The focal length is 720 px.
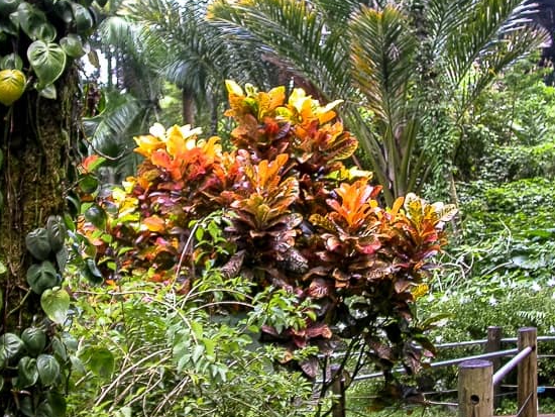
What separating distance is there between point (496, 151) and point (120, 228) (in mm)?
10590

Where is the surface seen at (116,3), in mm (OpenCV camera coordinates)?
(-5028, -6400, 22275)

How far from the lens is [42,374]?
1.47 m

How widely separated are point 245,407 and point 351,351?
136 cm

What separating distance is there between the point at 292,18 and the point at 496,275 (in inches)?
158

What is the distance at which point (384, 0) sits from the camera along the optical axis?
9.90 meters

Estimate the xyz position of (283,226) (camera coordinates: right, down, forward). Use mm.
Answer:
(23, 76, 2994)

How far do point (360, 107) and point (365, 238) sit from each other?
305 inches

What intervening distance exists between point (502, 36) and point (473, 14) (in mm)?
986

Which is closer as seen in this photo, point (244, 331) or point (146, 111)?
point (244, 331)

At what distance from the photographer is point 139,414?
77.7 inches

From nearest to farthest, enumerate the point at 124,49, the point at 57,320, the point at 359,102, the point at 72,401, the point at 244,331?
the point at 57,320
the point at 72,401
the point at 244,331
the point at 359,102
the point at 124,49

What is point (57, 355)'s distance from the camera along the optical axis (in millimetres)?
1543

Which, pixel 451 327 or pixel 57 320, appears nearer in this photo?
pixel 57 320

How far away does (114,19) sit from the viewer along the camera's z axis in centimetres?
2370

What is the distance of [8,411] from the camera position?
1477mm

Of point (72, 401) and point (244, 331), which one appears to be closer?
point (72, 401)

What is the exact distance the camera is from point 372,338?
10.6 ft

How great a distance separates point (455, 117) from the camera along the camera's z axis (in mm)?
10195

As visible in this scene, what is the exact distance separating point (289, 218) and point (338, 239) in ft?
0.74

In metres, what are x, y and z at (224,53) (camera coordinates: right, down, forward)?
(-0.98, -2.89, 13.30)

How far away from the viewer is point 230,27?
10.3m

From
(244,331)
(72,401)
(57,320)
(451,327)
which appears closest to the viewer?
(57,320)
